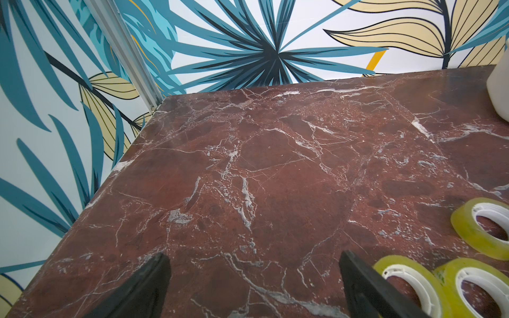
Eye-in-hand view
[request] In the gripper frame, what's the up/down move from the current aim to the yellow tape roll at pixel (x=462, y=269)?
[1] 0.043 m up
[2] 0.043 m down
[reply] 2
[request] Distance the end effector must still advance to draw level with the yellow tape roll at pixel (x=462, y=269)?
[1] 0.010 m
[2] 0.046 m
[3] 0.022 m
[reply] 3
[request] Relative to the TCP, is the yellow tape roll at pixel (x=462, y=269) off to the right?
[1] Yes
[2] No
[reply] 1
